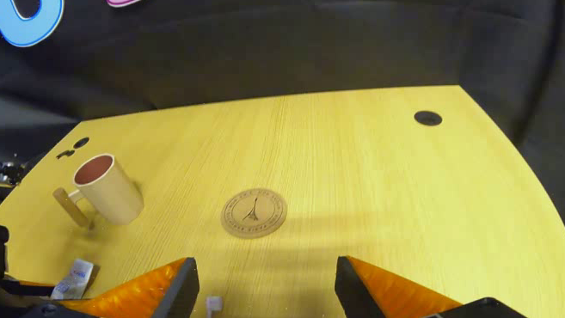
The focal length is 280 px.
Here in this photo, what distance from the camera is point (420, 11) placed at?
401 mm

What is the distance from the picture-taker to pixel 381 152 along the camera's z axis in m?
0.413

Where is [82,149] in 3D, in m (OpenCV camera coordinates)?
(-0.519, -0.022, 0.591)

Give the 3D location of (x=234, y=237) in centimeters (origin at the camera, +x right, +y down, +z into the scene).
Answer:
(-5.8, 11.2, 33.1)

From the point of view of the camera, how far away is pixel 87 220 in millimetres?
358

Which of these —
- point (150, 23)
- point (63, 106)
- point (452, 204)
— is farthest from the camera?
point (63, 106)

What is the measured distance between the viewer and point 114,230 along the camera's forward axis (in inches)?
14.05

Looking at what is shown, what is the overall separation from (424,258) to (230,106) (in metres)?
0.533

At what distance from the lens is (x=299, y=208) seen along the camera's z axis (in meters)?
0.356

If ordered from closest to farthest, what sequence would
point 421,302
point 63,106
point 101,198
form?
point 421,302, point 101,198, point 63,106

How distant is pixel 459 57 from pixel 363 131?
0.993 ft

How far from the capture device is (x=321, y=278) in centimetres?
26.8

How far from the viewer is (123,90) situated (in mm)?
602

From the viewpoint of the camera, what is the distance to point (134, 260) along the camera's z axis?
311 mm

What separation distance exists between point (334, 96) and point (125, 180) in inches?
17.54

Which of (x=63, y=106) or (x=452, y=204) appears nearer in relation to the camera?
(x=452, y=204)

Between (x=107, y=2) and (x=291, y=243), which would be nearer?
(x=291, y=243)

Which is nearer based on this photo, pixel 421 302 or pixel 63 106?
pixel 421 302

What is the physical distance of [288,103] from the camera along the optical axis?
589 millimetres

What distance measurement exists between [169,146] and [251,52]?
0.273 m

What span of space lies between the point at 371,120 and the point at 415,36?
216 mm

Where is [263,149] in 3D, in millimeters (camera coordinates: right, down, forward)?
(-32, -17, 473)

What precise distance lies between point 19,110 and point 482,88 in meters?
1.331
